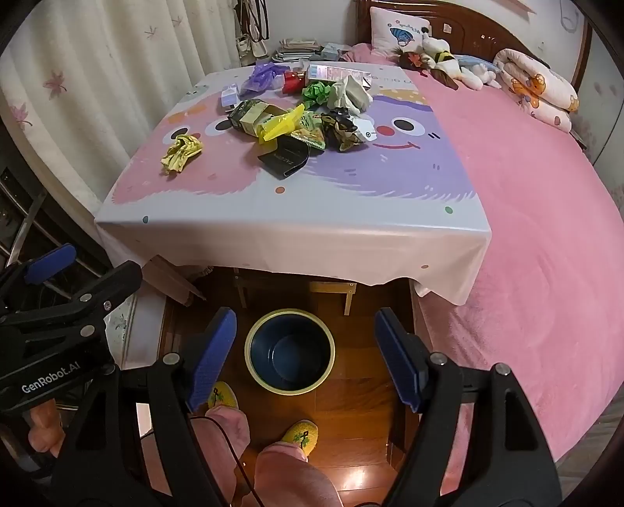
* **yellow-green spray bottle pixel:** Yellow-green spray bottle not found
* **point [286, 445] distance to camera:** 20.7 inches
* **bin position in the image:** [289, 350]
